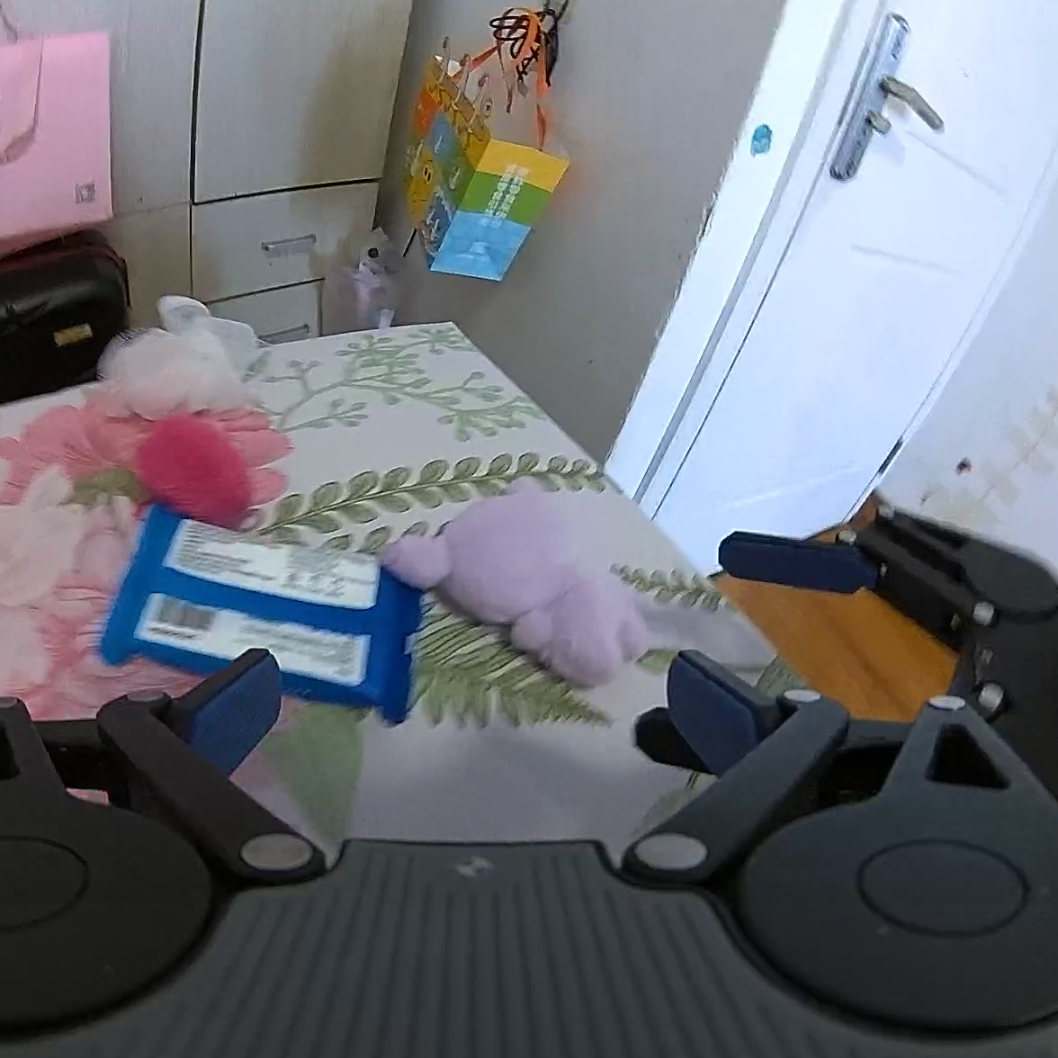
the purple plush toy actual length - 106 mm
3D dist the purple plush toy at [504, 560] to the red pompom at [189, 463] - 145 mm
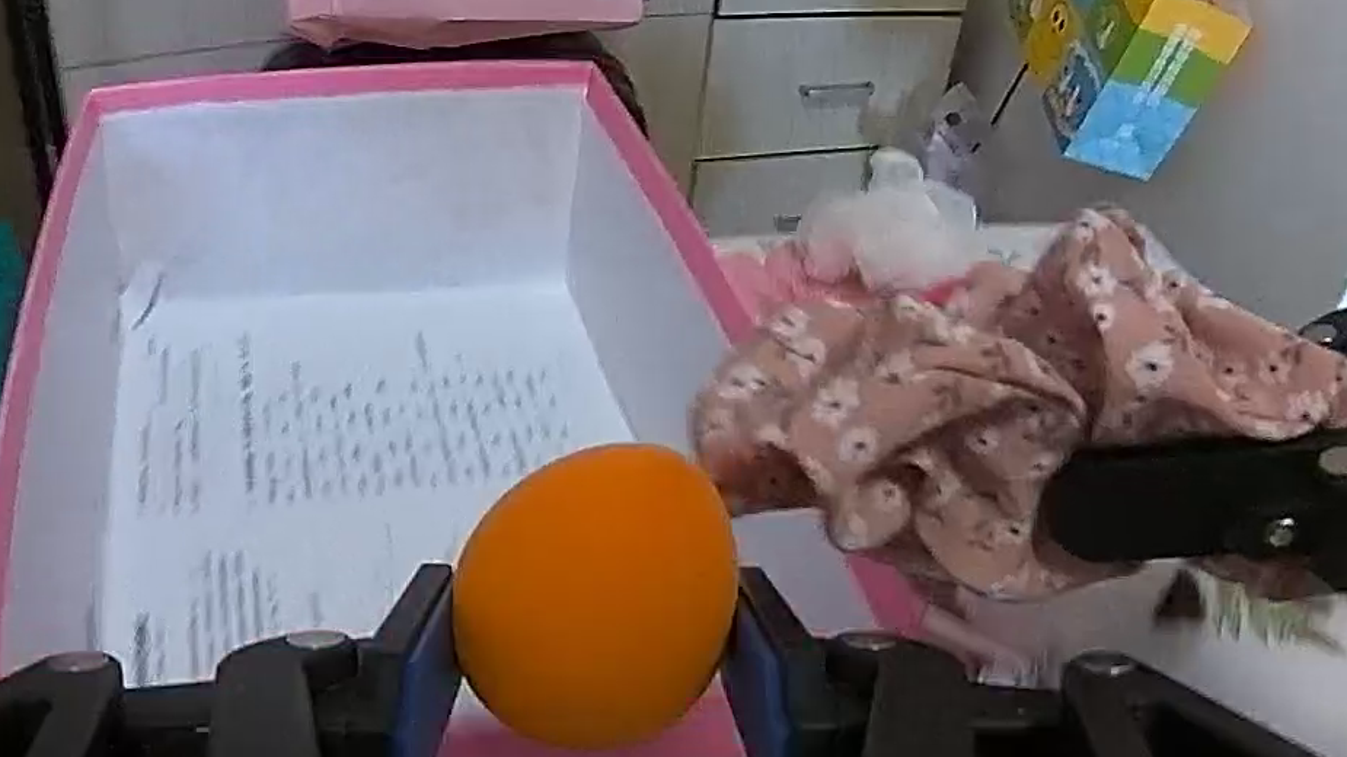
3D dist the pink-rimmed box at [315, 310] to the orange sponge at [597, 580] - 345 mm
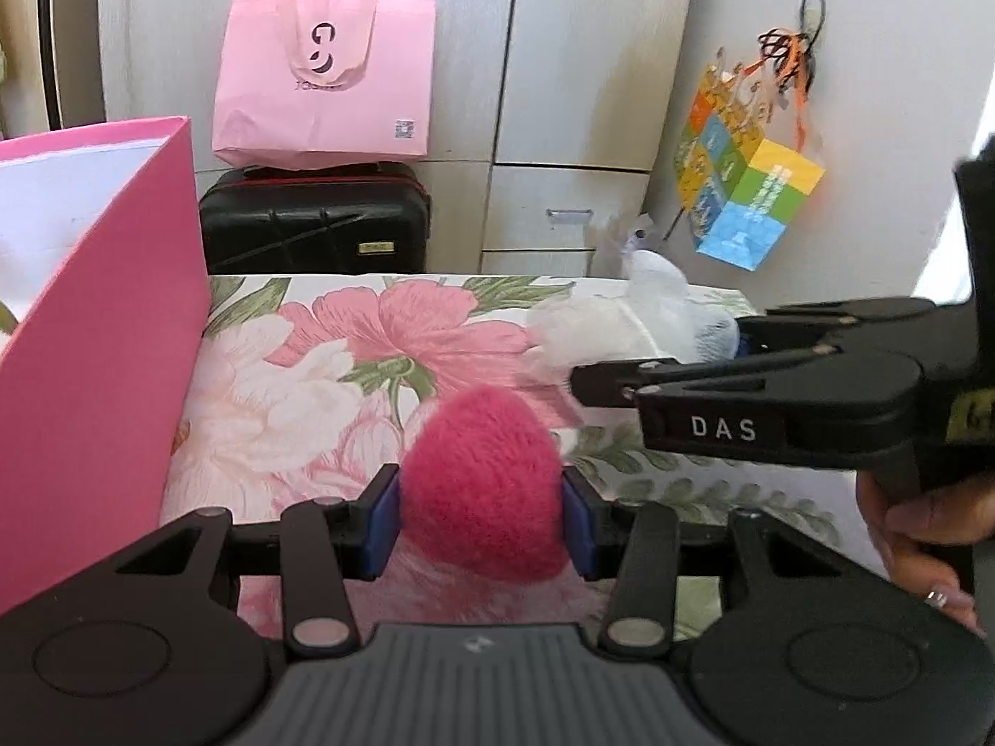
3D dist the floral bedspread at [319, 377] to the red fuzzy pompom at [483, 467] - 138 mm
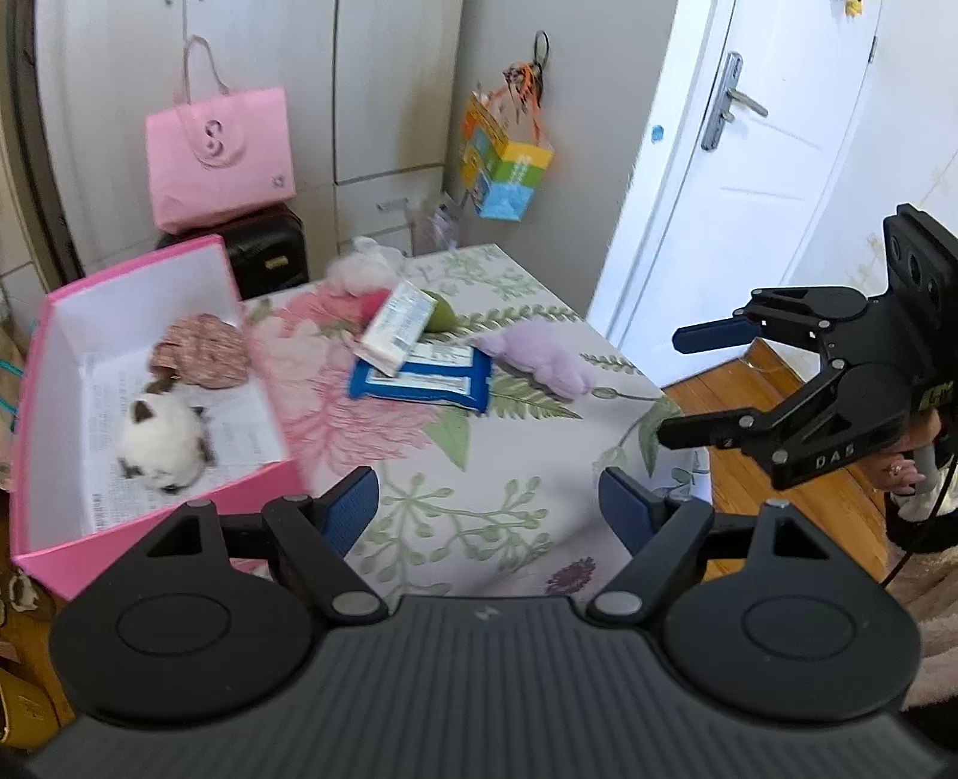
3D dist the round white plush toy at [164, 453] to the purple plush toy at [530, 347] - 330 mm
